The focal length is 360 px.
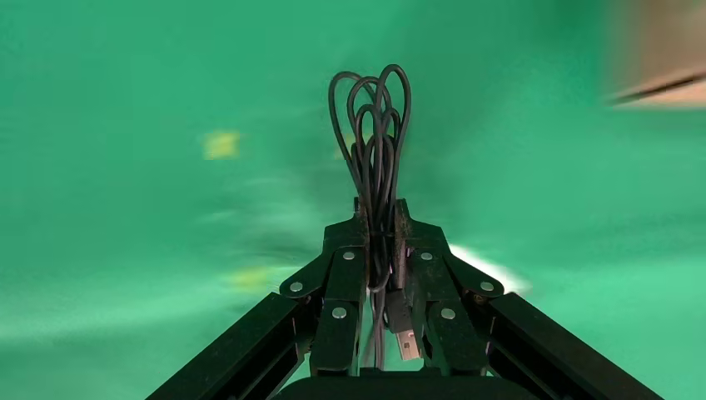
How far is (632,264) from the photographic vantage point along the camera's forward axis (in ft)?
0.704

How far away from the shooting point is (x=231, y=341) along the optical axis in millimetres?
83

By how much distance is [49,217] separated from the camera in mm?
190

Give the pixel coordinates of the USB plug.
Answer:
[403,335]

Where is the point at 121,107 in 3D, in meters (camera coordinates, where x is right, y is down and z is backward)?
(-0.124, -0.051, -0.192)

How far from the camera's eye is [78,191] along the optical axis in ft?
0.625

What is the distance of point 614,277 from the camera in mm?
215

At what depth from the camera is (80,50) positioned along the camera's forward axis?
18.9cm

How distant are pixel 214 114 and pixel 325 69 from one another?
65 mm

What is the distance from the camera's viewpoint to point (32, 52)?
0.187 m

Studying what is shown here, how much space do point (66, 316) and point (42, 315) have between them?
1.2 cm

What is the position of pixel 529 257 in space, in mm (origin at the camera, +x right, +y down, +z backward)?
(102, 31, -211)

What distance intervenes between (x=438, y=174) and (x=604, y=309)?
132mm

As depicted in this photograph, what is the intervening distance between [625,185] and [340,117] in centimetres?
16.9

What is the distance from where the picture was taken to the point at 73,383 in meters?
0.189
